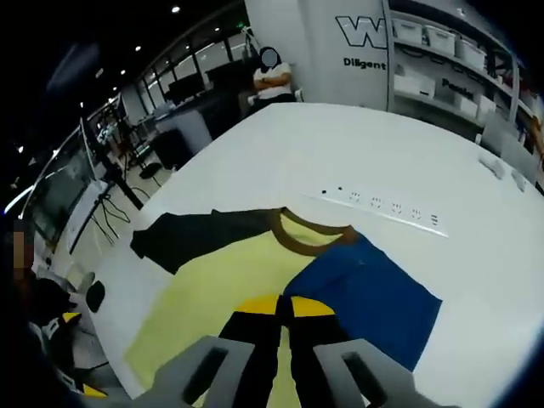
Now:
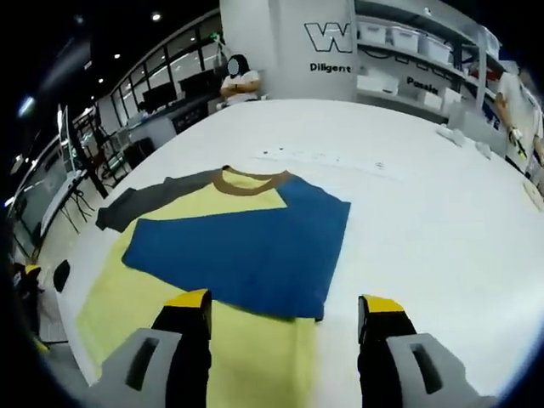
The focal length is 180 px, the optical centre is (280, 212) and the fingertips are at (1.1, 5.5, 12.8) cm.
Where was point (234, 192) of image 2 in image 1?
[297, 249]
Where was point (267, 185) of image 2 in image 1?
[332, 244]
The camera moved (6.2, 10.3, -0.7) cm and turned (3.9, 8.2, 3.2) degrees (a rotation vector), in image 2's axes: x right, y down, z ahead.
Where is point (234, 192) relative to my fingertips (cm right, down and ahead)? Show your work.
In image 1: (297, 249)
Lens distortion: small
With the camera's turn undone = (297, 249) rotated by (-3.9, -8.2, -3.2) degrees = (274, 262)
Disparity in y = 262 − 192 = 70 px
Pixels from centre = 262 − 212 = 50 px
Depth = (focal length × move down − pixels from centre × move ahead) ÷ disparity = (180 × 10.3 − 50 × (-0.7)) ÷ 70 = (1854 − (-35)) ÷ 70 = 1889 ÷ 70 = 27.0 cm
Right of the camera ≈ -7.2 cm
Down from the camera ≈ -3.1 cm
Offset = (right, down, depth) − fingertips = (-7.2, -3.1, 27.0) − (1.1, 5.5, 12.8) = (-8.3, -8.6, 14.2) cm
If I closed now, would that point be between the fingertips? no
